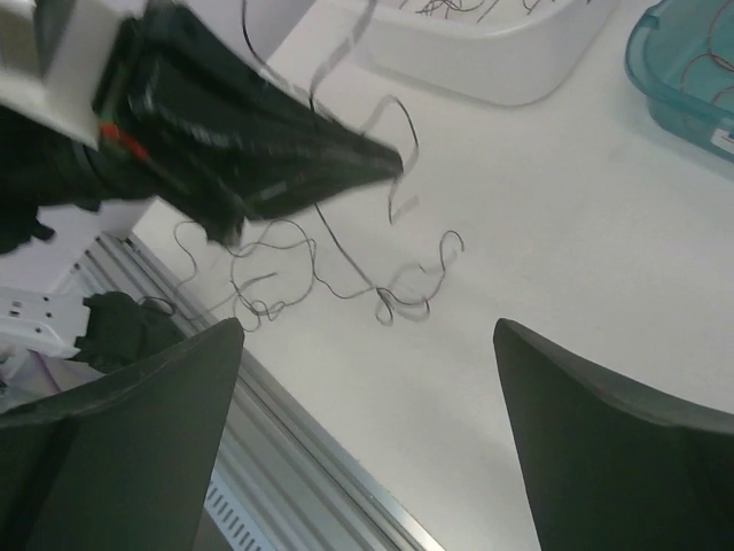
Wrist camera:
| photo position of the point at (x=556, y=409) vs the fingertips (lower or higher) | Lower |
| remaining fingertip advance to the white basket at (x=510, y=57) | 16 inches |
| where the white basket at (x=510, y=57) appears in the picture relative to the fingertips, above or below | Above |
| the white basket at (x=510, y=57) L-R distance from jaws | Right 6 inches |
